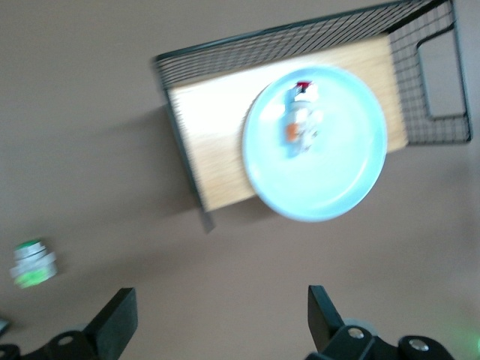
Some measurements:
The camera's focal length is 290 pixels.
How far is the plate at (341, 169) displaced sideways from the gripper fingers, in mm? Roughly is fine.

right 140mm

Is the tray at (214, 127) inside 90mm of the manipulator's finger tips?

nope

For the next grasp on the green button, shift left or shift right?

left

gripper pushed 320mm where it points... still short of the plate?

nope

Along the gripper's pointing direction, how far is the fingertip plane from the green button, in mm? Roughly is fine.

approx. 267mm

